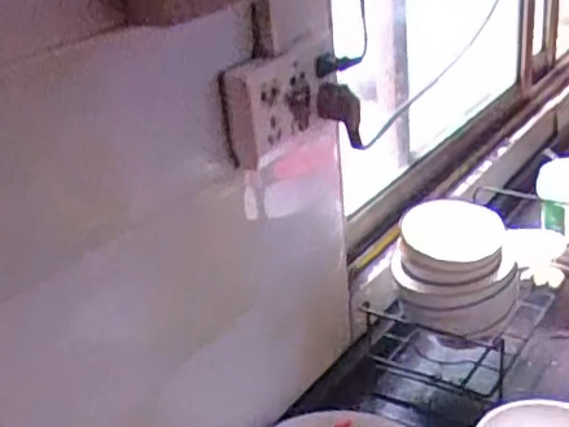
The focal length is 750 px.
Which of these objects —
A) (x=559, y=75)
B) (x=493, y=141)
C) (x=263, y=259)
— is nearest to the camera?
(x=263, y=259)

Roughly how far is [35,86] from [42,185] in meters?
0.13

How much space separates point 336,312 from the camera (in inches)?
35.12

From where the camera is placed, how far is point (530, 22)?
111.4 cm

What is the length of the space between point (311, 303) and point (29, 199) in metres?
0.34

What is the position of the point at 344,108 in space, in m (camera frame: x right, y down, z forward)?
(0.055, -0.098, 0.701)

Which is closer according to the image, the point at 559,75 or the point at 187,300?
the point at 187,300

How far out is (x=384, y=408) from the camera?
0.87 meters

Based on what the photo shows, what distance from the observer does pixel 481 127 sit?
43.76 inches

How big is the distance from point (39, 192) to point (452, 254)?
49.4 cm

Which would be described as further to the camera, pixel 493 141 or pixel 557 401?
pixel 493 141

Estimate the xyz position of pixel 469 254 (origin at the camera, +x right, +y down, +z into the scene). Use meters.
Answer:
(0.233, 0.051, 0.945)

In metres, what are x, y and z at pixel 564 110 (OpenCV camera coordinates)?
(0.493, -0.181, 1.329)

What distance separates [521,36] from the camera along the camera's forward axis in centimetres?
113.1

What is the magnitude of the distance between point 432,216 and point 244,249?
21.0cm

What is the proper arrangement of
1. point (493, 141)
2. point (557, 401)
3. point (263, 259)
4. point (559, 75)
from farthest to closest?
point (559, 75) → point (493, 141) → point (263, 259) → point (557, 401)

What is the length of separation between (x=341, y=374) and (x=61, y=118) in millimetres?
431

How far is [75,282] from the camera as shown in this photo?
0.87 meters

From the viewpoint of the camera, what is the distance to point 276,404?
904 millimetres

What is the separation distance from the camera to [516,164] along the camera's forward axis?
3.953 feet

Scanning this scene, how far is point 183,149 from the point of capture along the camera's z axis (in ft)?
2.41

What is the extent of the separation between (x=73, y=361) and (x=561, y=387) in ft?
1.90

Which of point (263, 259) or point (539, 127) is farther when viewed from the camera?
point (539, 127)
